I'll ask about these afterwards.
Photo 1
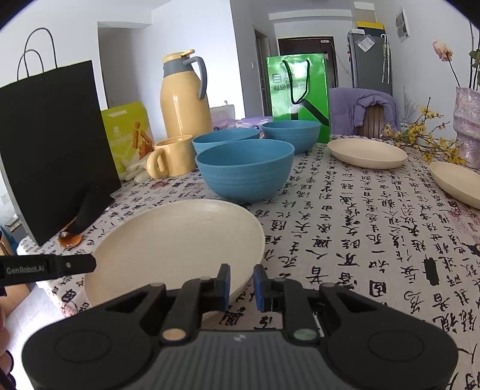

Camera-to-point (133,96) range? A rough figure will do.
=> 316 cm
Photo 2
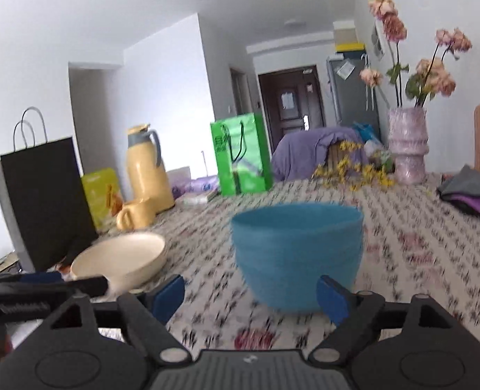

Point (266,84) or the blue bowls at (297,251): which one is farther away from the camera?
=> point (266,84)
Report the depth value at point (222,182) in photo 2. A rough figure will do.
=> 94 cm
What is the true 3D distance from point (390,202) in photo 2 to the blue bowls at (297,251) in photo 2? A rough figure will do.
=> 47 cm
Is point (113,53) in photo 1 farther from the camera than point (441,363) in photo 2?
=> yes
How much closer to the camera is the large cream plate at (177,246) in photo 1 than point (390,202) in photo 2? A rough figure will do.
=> 33 cm
